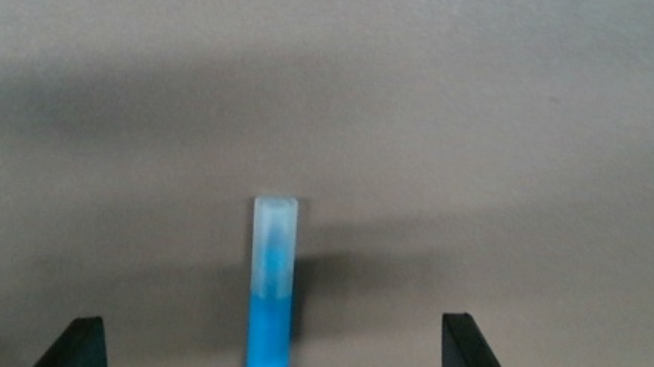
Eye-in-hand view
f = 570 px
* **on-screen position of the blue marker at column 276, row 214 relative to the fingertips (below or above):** above
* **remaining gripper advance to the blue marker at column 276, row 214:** 4 centimetres
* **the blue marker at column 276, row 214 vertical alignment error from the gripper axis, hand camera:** up 2 centimetres
